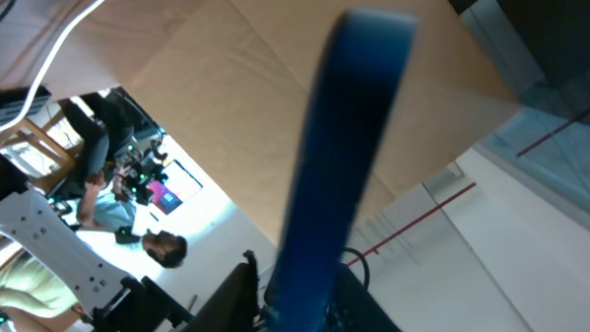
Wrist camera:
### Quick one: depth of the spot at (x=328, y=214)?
2.6 inches.

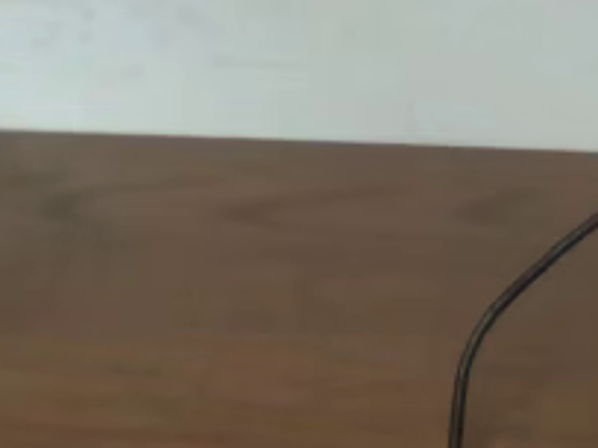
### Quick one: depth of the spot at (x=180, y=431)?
14.8 inches.

